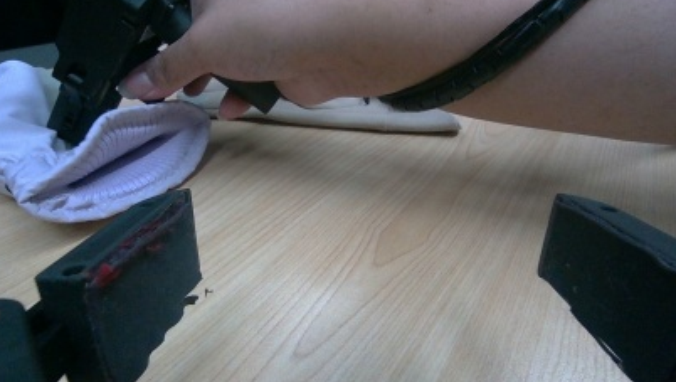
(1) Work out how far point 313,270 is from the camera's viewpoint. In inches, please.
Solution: 6.9 in.
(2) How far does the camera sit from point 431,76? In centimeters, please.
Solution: 18.3 cm.
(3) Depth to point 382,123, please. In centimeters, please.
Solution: 30.0 cm.
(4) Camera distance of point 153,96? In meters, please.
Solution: 0.210 m.
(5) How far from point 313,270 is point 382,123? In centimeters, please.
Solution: 16.3 cm.
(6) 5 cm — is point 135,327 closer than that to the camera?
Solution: No.
